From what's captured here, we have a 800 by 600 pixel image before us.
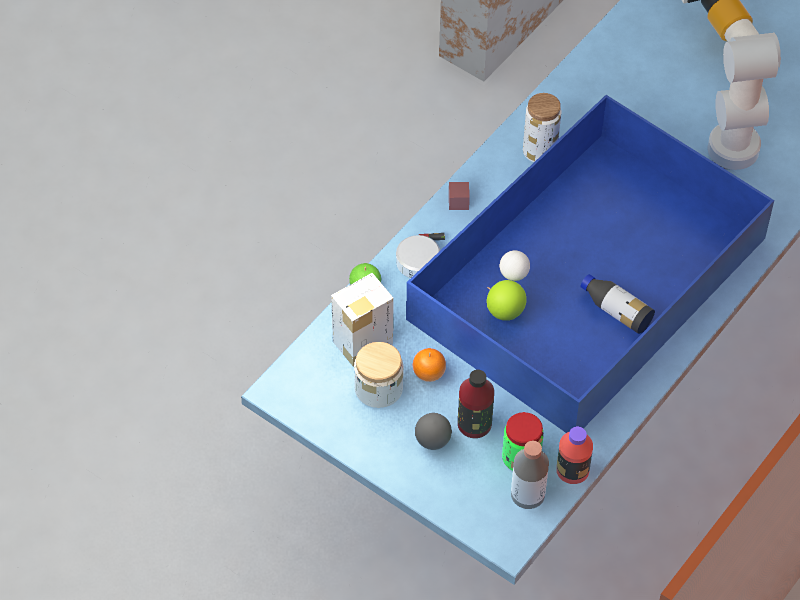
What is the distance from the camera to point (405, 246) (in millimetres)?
4125

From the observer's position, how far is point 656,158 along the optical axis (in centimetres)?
425.2

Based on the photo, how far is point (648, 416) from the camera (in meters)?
3.958

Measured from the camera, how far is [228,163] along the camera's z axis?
5131mm

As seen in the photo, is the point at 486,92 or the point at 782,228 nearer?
the point at 782,228

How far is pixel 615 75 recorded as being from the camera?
4.426 meters

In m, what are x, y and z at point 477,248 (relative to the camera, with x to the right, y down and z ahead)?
(0.148, -0.098, 4.140)

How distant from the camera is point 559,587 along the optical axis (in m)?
4.486

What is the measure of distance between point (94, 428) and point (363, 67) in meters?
1.191

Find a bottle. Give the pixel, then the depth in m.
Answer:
(529, 476), 3.745 m

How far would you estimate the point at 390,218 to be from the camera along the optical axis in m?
5.040

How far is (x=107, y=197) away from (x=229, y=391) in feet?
2.038

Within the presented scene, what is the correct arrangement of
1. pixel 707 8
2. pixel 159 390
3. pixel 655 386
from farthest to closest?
pixel 159 390 → pixel 707 8 → pixel 655 386

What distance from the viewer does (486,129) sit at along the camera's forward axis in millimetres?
5198

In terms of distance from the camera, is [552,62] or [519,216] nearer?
[519,216]

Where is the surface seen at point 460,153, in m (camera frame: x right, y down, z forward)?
(0.144, -0.348, 5.155)

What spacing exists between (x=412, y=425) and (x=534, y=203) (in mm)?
563

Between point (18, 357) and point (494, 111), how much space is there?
129.3cm
